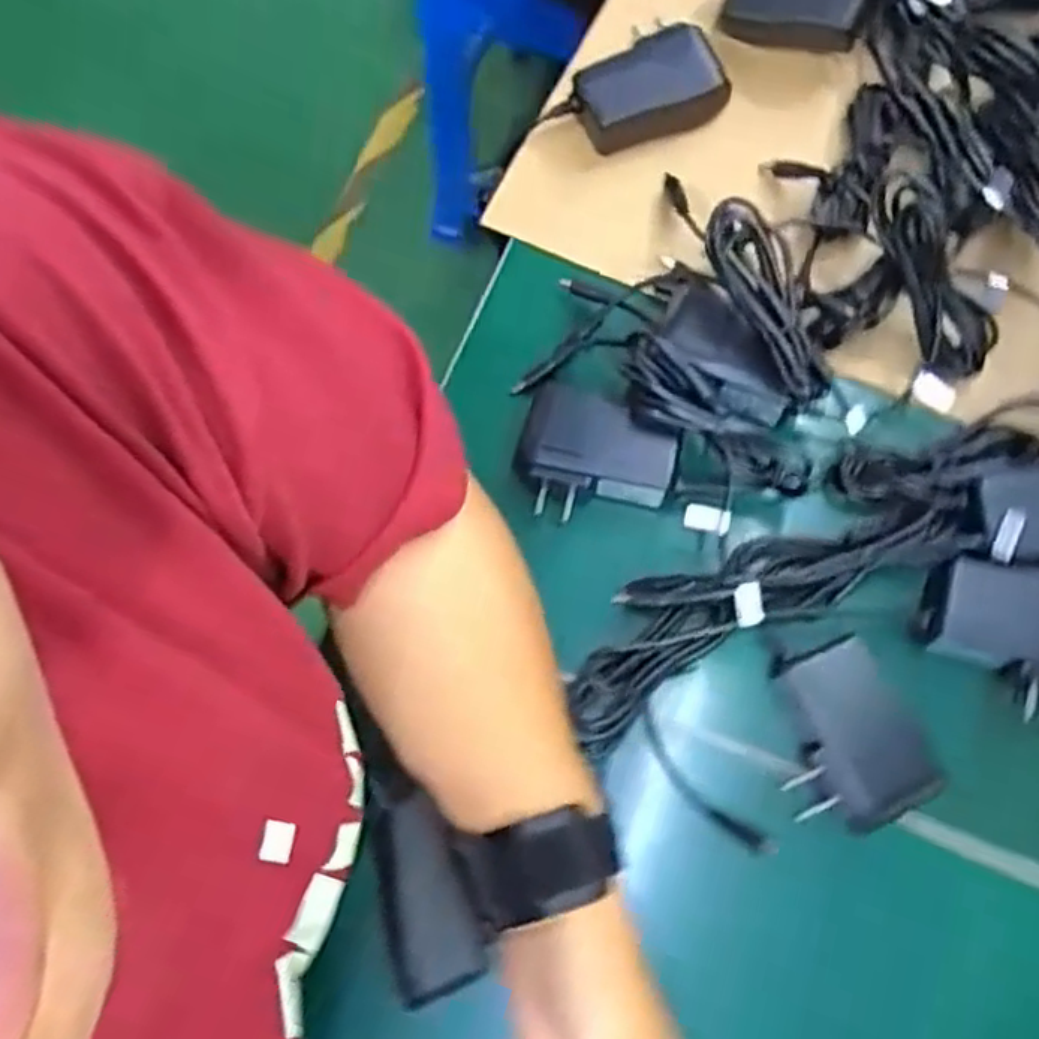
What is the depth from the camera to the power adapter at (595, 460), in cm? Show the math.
Edges: (515, 451), (677, 451)
Real span across the view ≈ 7.5 cm
Span in the image = 677 - 515 = 162 px
Focal length ≈ 930 px
Distance = focal length * real span / span in the image = 930 * 7.5 / 162 = 43.1 cm
